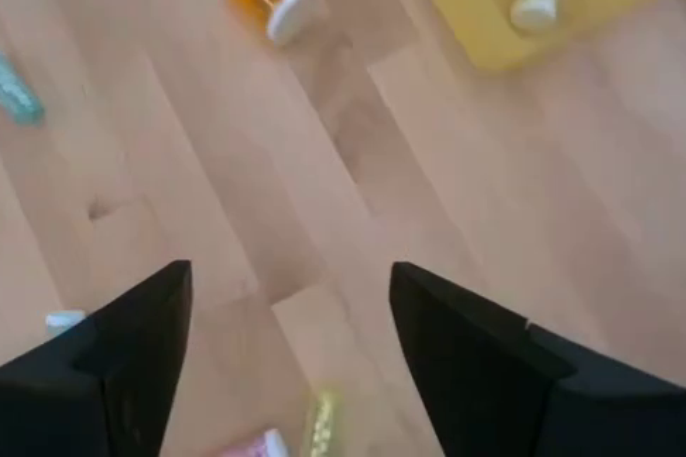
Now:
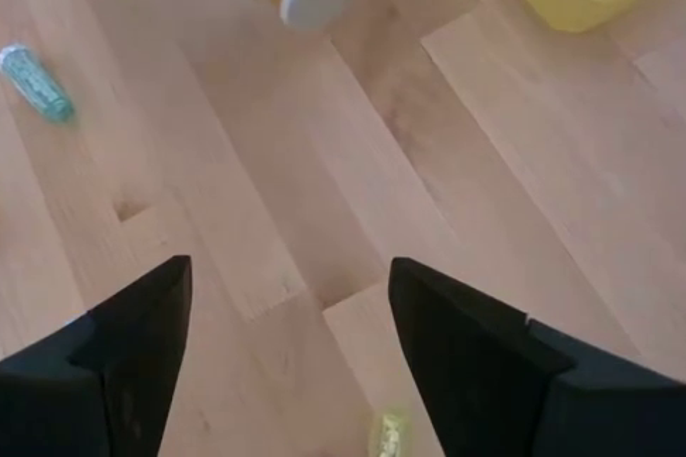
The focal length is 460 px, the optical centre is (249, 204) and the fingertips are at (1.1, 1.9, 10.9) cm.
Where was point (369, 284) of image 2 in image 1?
[311, 283]
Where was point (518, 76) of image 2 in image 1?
[446, 106]
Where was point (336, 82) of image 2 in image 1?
[292, 103]
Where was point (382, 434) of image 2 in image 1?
[318, 407]
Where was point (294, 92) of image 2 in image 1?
[254, 110]
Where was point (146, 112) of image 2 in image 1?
[114, 118]
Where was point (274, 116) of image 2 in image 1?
[235, 131]
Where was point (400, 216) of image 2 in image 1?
[340, 225]
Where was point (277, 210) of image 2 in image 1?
[235, 216]
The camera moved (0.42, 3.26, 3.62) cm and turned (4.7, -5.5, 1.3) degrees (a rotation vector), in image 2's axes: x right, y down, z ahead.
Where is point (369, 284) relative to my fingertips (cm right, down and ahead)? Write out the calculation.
Match in image 1: (311, 283)
Lens distortion: small
Corrected for the turn = (311, 283) rotated by (-4.7, 5.5, -1.3) degrees = (361, 322)
Disparity in y = 322 - 284 = 38 px
Pixels from centre = 322 - 204 = 118 px
Depth = (focal length * move down - pixels from centre * move ahead) / disparity = (460 * 3.26 - 118 * 3.62) / 38 = (1499.6 - 427.16) / 38 = 1072.44 / 38 = 28.2 cm
Right of the camera = (x - centre x) * depth / focal length = (369 - 249) * 28.2 / 460 = 7.4 cm
Down from the camera = (y - centre y) * depth / focal length = (284 - 204) * 28.2 / 460 = 4.9 cm
From the fingertips = (right, down, depth) - fingertips = (7.4, 4.9, 28.2) - (1.1, 1.9, 10.9) = (6.3, 3.0, 17.3) cm
Between the fingers? no
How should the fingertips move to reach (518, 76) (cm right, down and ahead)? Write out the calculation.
Match in image 1: (446, 106)
Lens distortion: small
Corrected for the turn = (446, 106) rotated by (-4.7, 5.5, -1.3) degrees = (495, 136)
Disparity in y = 136 - 76 = 60 px
Pixels from centre = 136 - 204 = -68 px
Depth = (focal length * move down - pixels from centre * move ahead) / disparity = (460 * 3.26 - (-68) * 3.62) / 60 = (1499.6 - (-246.16)) / 60 = 1745.76 / 60 = 29.1 cm
Right of the camera ≈ 17.2 cm
Down from the camera ≈ -8.2 cm
From the fingertips = (right, down, depth) - fingertips = (17.2, -8.2, 29.1) - (1.1, 1.9, 10.9) = (16.1, -10.1, 18.2) cm
Between the fingers? no
